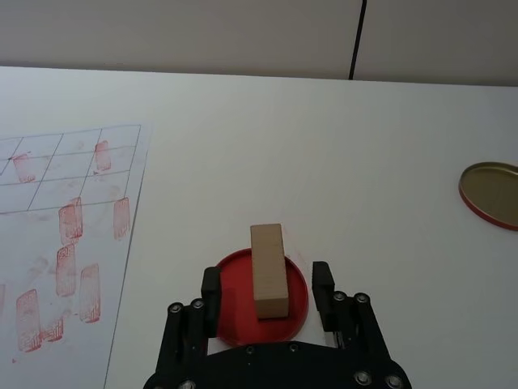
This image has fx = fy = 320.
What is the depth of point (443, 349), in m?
0.183
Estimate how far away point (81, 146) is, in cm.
29.9
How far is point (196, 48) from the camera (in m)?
0.349
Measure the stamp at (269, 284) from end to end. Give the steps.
Actual span ≈ 5.5 cm
Endpoints: (266, 225), (272, 318)
Span in pixels = √((272 − 266)² + (318 − 225)²) = 93 px
